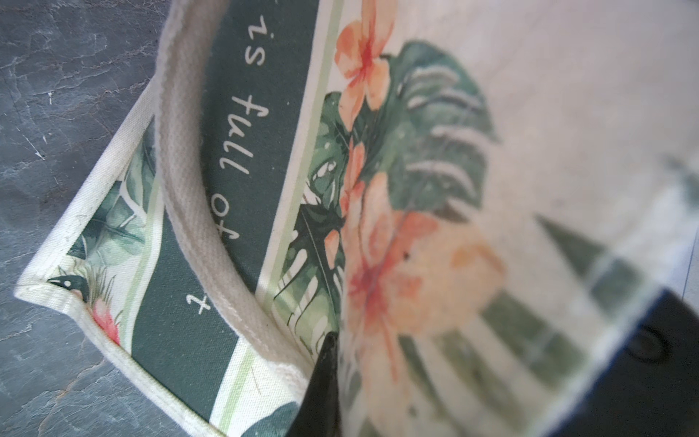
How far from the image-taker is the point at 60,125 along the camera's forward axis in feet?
0.645

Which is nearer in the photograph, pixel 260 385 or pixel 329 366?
pixel 329 366

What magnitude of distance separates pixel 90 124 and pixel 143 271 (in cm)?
13.0

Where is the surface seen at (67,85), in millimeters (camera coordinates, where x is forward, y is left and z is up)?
(195, 225, 94)

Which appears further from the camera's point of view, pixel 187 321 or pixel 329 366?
pixel 187 321

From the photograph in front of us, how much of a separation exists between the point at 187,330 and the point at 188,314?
1.1 centimetres

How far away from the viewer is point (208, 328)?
0.163 m

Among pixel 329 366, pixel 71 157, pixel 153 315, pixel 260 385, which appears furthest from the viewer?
pixel 71 157

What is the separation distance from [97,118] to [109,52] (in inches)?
2.04

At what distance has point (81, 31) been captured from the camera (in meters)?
0.194

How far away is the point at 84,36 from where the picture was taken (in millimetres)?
195

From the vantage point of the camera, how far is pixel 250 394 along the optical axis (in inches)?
6.31

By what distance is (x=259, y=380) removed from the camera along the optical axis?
158 millimetres

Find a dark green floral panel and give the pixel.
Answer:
(226, 190)

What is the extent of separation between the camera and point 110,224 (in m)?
0.192

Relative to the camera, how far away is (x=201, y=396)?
0.172 meters

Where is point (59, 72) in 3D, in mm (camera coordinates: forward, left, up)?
(193, 229, 101)

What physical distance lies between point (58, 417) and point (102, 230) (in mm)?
183
